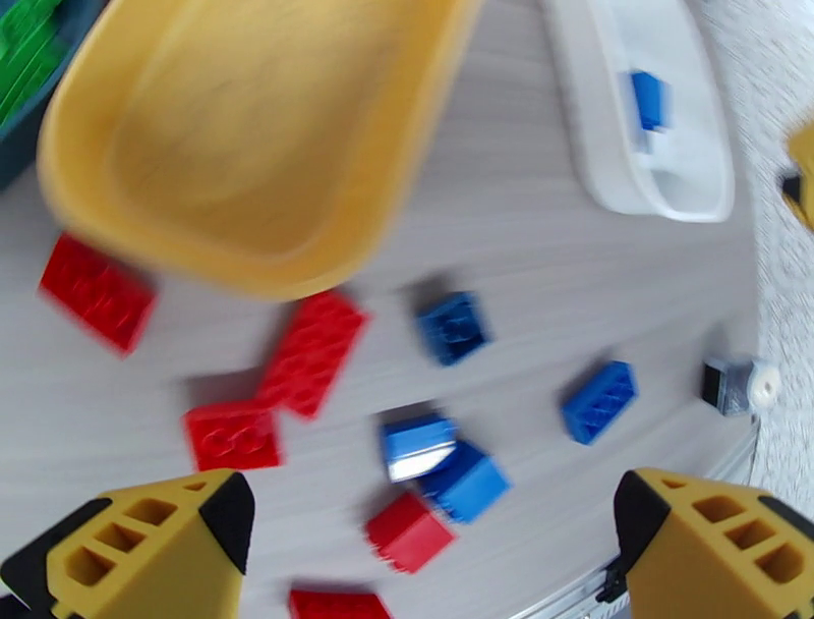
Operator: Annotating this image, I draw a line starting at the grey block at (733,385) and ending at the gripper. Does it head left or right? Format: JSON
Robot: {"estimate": "left"}
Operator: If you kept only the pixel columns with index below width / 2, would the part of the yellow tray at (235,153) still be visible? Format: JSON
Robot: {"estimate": "yes"}
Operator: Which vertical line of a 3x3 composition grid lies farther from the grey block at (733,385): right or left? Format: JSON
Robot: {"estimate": "left"}
